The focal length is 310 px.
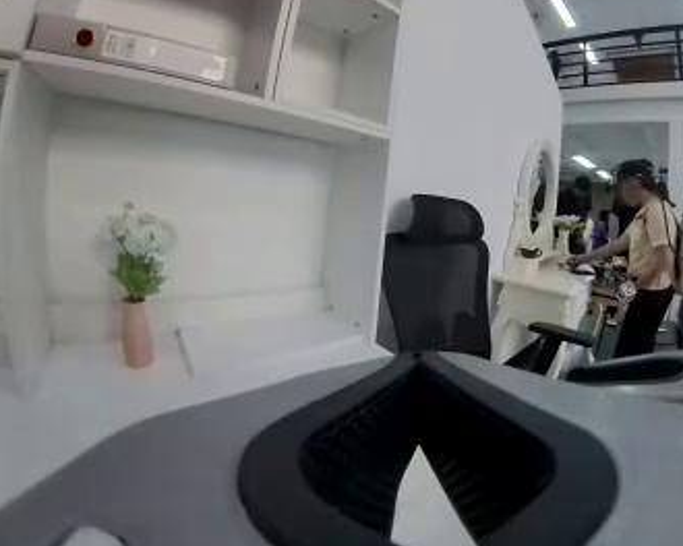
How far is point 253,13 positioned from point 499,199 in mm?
1368

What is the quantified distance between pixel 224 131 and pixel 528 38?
6.131 ft

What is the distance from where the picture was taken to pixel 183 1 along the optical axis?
1.773 feet

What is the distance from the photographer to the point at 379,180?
716mm

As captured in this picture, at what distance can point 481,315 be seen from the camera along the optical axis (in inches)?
45.71

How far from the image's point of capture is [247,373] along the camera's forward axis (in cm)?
64.1

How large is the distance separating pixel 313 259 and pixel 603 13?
6.494 m

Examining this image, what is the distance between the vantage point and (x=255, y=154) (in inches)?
29.84

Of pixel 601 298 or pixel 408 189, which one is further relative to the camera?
pixel 601 298

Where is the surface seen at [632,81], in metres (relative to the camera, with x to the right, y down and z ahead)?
(3.430, -2.189, 2.208)

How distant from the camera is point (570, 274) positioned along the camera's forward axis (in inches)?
61.03

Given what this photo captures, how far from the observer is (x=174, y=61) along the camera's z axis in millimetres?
409

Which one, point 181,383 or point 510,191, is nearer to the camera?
point 181,383

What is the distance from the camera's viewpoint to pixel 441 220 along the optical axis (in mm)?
1035

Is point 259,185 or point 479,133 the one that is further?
point 479,133

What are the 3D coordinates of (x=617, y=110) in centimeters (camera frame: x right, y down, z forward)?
(312.6, -176.4, 233.0)

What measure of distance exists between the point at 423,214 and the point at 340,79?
1.638 ft

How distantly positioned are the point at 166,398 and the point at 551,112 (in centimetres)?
247.4

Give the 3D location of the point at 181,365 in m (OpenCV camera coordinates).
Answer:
(-0.324, 0.191, 0.640)

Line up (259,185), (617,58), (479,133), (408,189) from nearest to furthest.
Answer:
(259,185) < (408,189) < (479,133) < (617,58)

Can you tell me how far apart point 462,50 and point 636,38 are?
385.2cm

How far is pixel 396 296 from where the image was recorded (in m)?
0.990

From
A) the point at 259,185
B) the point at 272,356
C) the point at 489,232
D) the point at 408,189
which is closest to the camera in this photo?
the point at 272,356
